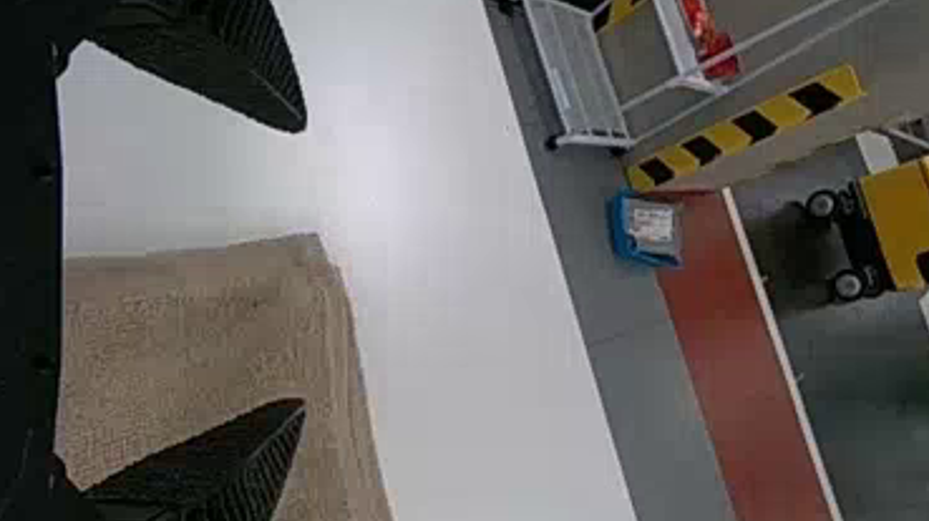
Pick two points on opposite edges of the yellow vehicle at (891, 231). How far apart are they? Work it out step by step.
Physical size ≈ 71.8 cm
Edges: (873, 173), (910, 288)
Size in the image = √((910 - 873)² + (288 - 173)²) = 121 px
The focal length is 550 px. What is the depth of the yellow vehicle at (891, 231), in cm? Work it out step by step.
Distance = focal length × physical size / size in the image = 550 × 71.8 / 121 = 326.4 cm
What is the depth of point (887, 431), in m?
3.45
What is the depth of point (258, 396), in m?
0.23
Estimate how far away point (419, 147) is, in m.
0.34
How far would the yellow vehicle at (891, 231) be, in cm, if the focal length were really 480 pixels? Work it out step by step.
Distance = focal length × physical size / size in the image = 480 × 71.8 / 121 = 284.8 cm
